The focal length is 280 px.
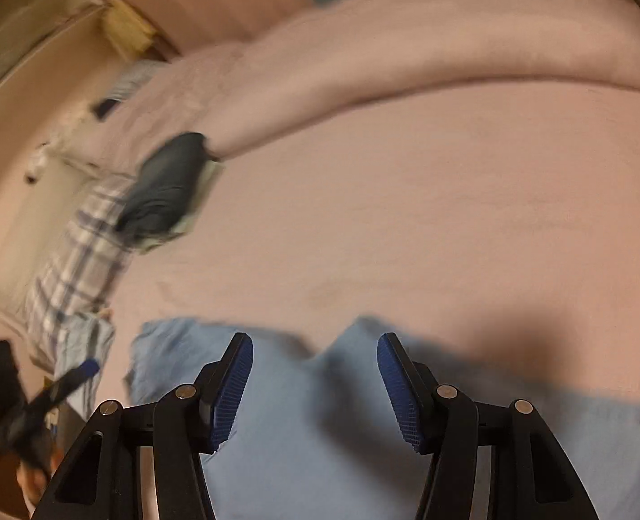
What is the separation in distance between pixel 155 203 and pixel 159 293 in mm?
164

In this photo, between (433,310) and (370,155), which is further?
(370,155)

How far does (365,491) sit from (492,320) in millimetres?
134

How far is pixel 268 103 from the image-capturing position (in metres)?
0.420

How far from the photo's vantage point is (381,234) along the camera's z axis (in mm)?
235

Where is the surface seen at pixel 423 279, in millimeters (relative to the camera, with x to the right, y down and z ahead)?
(76, 14, 192)

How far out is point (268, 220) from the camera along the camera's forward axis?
33.8 centimetres

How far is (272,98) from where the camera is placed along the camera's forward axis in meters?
0.414

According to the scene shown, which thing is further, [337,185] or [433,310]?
[337,185]

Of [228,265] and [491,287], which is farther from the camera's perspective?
[228,265]

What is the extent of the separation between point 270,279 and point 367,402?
0.522 feet

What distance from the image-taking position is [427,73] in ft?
0.926

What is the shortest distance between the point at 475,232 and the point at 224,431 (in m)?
0.203

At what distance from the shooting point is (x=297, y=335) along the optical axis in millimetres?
223

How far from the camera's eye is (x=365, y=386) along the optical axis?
0.165 meters

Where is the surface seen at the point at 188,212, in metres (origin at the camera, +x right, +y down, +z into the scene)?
(-0.238, -0.088, 0.460)

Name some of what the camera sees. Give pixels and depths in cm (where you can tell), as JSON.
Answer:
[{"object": "pants", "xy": [316, 444], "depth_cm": 15.8}, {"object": "plaid pillow", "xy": [73, 274]}]

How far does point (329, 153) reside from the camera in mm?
347
